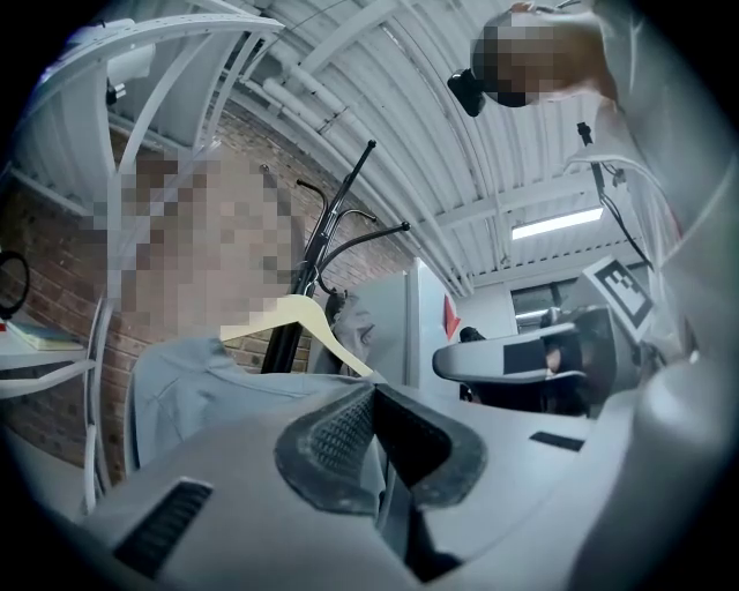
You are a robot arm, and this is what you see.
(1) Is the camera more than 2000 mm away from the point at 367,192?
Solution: No.
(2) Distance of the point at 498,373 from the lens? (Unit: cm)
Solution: 8.3 cm.
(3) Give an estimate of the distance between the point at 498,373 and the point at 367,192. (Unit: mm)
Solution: 1558 mm.
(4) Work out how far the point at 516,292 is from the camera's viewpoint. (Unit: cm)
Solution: 280.7 cm.
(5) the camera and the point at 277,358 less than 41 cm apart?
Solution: Yes.
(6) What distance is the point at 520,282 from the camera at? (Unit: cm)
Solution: 268.1 cm.
